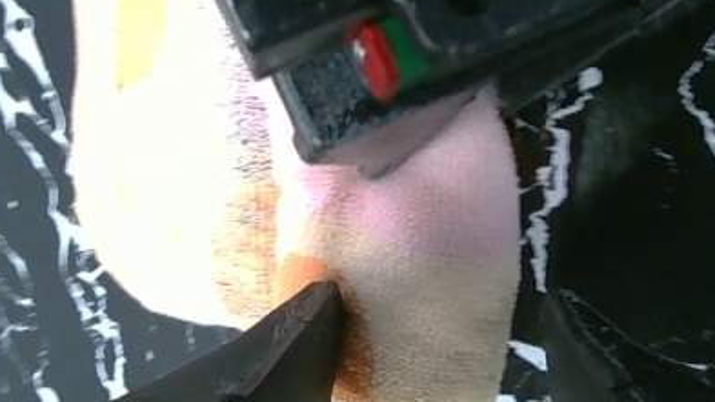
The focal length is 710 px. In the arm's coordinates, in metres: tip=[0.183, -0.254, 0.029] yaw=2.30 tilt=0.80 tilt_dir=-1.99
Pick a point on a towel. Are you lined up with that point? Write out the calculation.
Towel: at (202, 211)
Where the gripper would land if it went straight down: (437, 311)
Offset right in the picture ≈ -0.063 m
Offset up in the picture ≈ 0.016 m
Picture right, in the arm's axes = (cos(yaw), sin(yaw)) = (cos(2.30), sin(2.30)) = (-0.666, 0.746)
Picture up, in the arm's axes = (-sin(yaw), cos(yaw)) = (-0.746, -0.666)
Move = offset right · picture right + offset up · picture up = -0.063 · (-0.666, 0.746) + 0.016 · (-0.746, -0.666) = (0.030, -0.058) m
Target = tip + move = (0.183, -0.254) + (0.030, -0.058) = (0.213, -0.312) m
Length of the move = √(0.030² + (-0.058)²) = 0.065 m
Lined up (within 0.02 m)? 0.065 ≥ 0.02, so no
